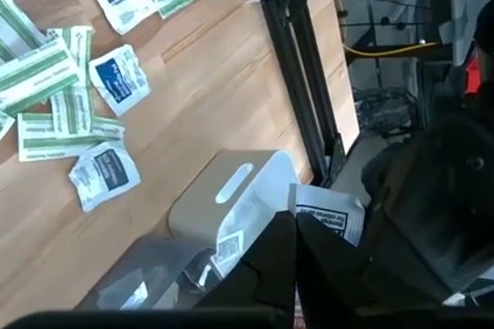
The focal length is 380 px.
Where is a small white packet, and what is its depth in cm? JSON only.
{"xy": [104, 176], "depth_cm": 32.6}
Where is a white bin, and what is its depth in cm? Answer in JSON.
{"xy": [225, 208], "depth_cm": 35.6}
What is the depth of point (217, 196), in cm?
37.3
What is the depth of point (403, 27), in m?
3.12
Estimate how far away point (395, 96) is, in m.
2.05
